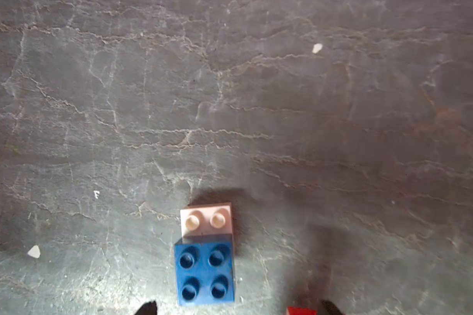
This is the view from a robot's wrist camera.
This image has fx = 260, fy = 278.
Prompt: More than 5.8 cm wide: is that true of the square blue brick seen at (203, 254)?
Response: No.

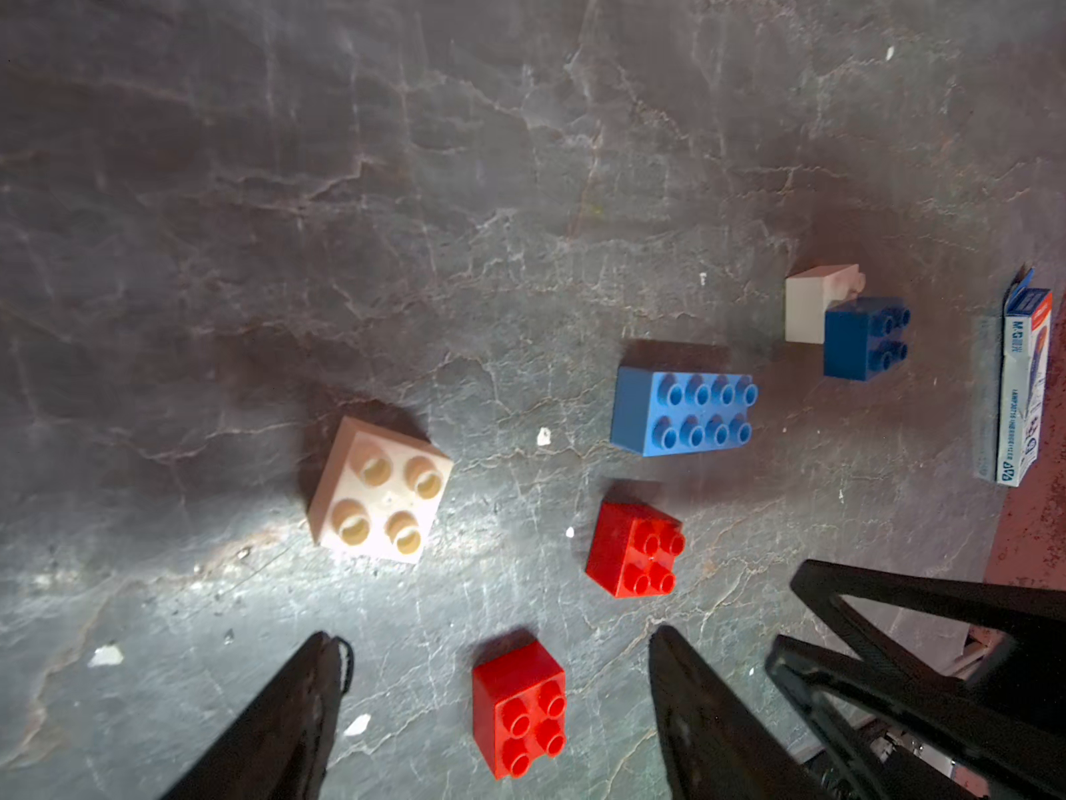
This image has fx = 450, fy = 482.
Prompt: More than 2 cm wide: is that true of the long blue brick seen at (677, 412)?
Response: Yes.

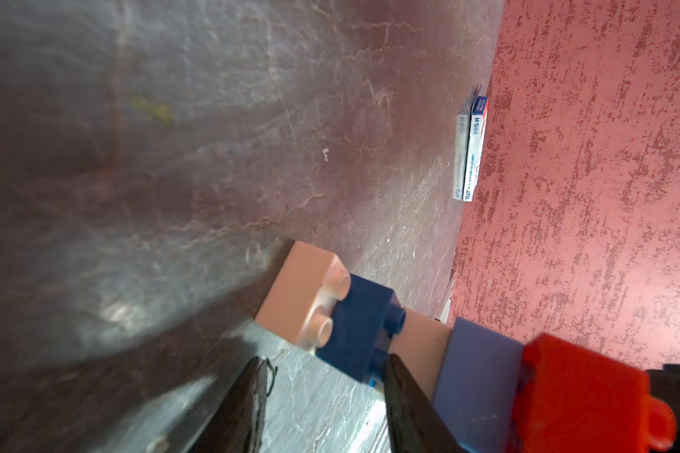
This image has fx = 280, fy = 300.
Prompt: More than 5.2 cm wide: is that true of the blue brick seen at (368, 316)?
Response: No.

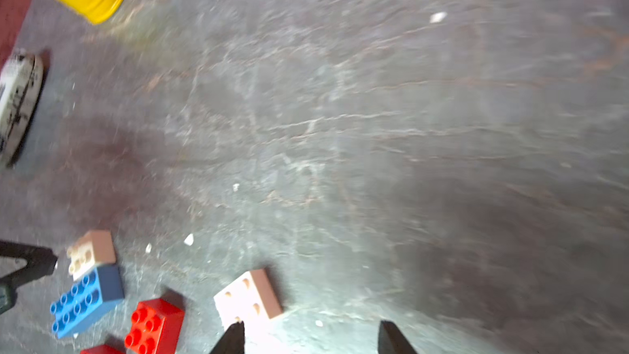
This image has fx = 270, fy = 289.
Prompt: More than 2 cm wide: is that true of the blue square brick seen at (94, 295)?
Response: Yes.

